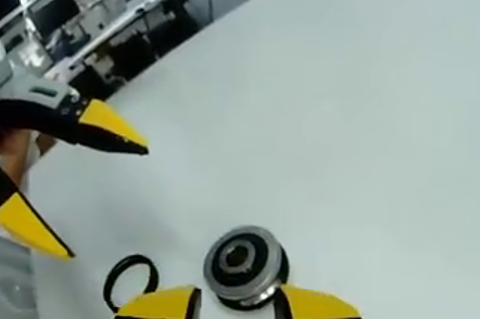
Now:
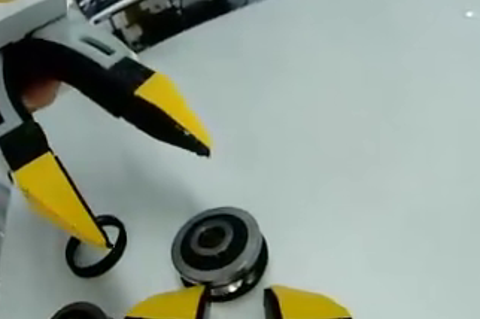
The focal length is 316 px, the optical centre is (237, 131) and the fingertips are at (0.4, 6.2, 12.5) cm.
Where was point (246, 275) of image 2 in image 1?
[271, 285]
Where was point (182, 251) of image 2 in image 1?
[213, 272]
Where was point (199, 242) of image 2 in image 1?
[226, 262]
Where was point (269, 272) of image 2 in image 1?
[291, 279]
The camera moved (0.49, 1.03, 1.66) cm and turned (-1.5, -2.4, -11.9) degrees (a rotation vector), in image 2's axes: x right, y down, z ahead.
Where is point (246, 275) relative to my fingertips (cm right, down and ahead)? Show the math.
Match in image 1: (271, 285)
Lens distortion: too large to triangulate
Depth ≈ 12.3 cm
Right of the camera ≈ 0.4 cm
Down from the camera ≈ 6.1 cm
Offset = (right, down, depth) - fingertips = (0.4, 6.1, 12.3) - (0.4, 6.2, 12.5) = (0.0, -0.1, -0.2) cm
If I closed now, would that point be between the fingertips? yes
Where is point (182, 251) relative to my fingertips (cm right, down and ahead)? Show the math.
Match in image 1: (213, 272)
Lens distortion: noticeable, but triangulation still works here
With the camera's turn undone = (213, 272) rotated by (1.5, 2.4, 11.9) degrees = (199, 255)
Disparity in x = 199 - 182 = 17 px
Pixels from centre = 199 - 237 = -38 px
Depth = (focal length * move right - pixels from centre * move ahead) / disparity = (316 * 0.49 - (-38) * 1.66) / 17 = (154.84 - (-63.08)) / 17 = 217.92 / 17 = 12.8 cm
Right of the camera ≈ -2.4 cm
Down from the camera ≈ 5.2 cm
Offset = (right, down, depth) - fingertips = (-2.4, 5.2, 12.8) - (0.4, 6.2, 12.5) = (-2.8, -1.0, 0.3) cm
If I closed now, would that point be between the fingertips? maybe
